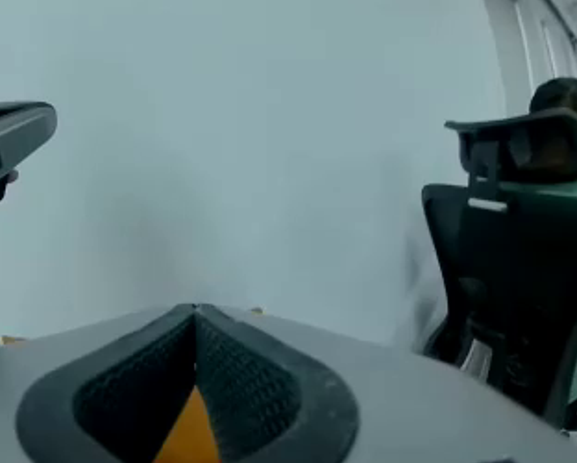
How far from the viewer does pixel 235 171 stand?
2.291 ft

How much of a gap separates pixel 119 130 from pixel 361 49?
2.684 feet

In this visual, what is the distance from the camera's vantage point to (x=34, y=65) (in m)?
0.380

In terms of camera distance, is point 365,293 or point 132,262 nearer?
point 132,262

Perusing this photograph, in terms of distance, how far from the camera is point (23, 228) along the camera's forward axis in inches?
18.08

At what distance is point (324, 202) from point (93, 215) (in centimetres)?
64.1

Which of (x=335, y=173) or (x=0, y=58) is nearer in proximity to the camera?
(x=0, y=58)

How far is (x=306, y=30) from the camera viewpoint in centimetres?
72.3

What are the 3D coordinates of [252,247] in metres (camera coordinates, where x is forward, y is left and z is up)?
(0.770, 0.095, -0.044)

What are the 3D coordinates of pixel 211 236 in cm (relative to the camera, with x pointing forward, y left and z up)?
(70.2, 19.1, -1.6)

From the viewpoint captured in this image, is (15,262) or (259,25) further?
(259,25)

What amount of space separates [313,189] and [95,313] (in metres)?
0.682

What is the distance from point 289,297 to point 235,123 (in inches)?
20.88

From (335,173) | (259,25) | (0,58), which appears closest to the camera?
(0,58)

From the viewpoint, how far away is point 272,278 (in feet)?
2.721

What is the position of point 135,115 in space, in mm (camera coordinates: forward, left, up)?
(538, 344, 262)

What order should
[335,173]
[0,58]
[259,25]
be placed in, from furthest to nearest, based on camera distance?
1. [335,173]
2. [259,25]
3. [0,58]

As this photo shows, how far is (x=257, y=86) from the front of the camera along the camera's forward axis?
680 mm

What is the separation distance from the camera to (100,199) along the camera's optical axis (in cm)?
54.1

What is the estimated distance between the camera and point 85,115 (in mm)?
478

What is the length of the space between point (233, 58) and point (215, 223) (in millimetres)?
439

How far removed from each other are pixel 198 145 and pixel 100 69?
0.308 meters

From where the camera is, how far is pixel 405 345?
1288 mm
